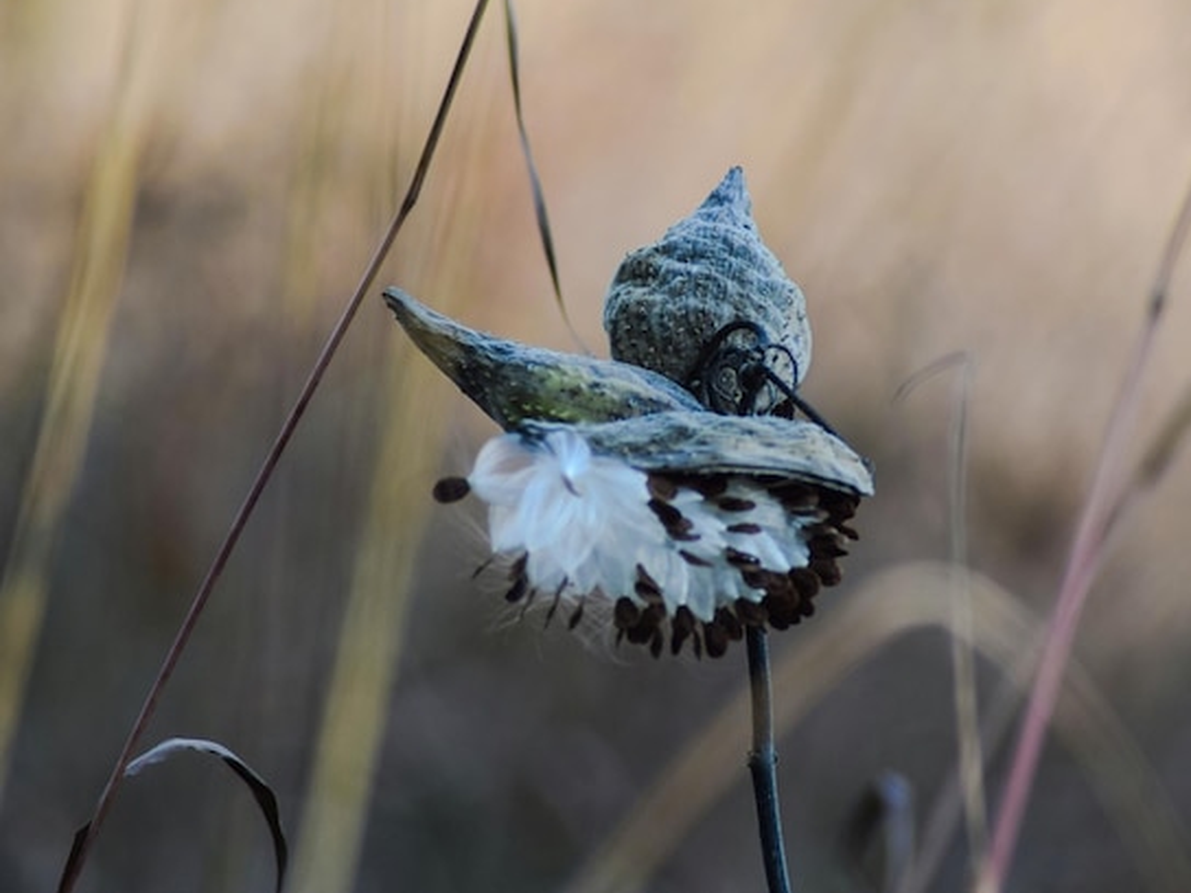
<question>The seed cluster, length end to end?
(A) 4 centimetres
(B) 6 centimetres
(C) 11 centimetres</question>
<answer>B</answer>
